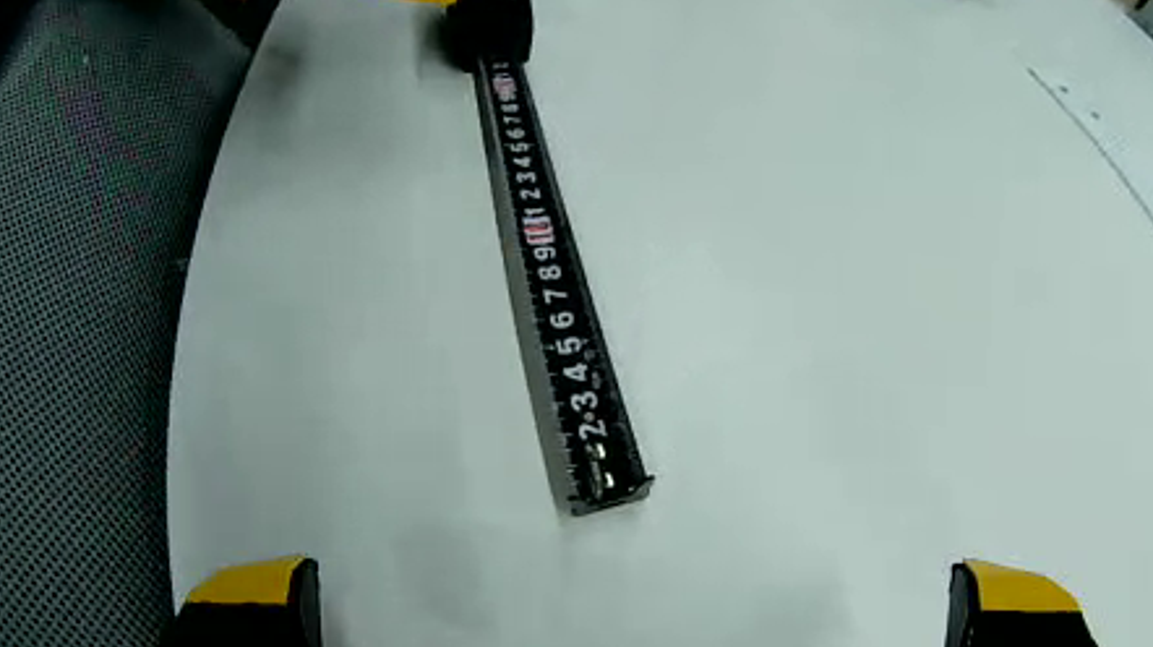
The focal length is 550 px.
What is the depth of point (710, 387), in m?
0.180
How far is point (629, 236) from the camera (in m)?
0.212
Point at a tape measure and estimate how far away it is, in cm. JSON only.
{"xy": [590, 429], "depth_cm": 15.9}
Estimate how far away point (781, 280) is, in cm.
20.3
